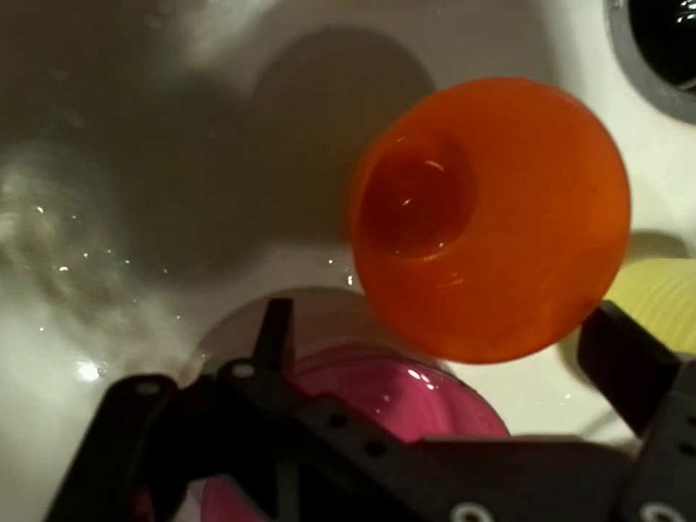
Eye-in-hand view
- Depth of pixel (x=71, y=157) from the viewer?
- 199 millimetres
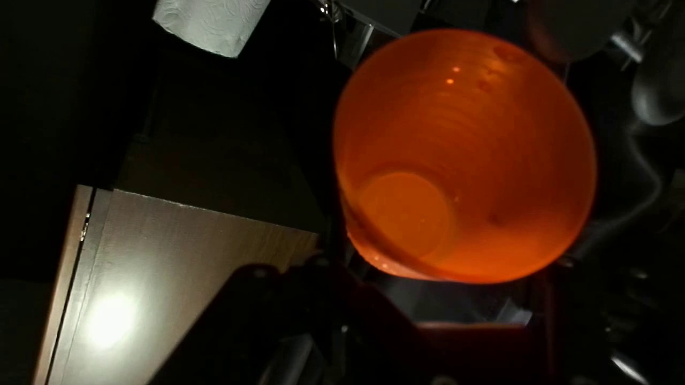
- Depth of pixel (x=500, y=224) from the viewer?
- 155 millimetres
